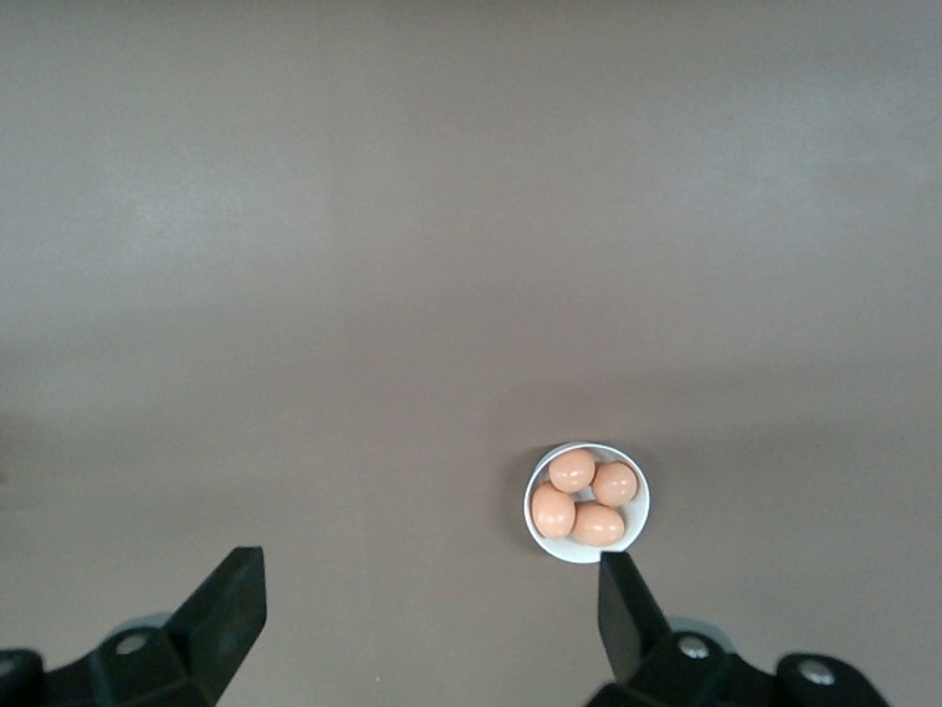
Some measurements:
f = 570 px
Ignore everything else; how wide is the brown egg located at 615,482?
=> About 1.6 inches across.
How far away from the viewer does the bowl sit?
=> Looks like 21.4 inches.
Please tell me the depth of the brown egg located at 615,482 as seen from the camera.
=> Its depth is about 20.8 inches.
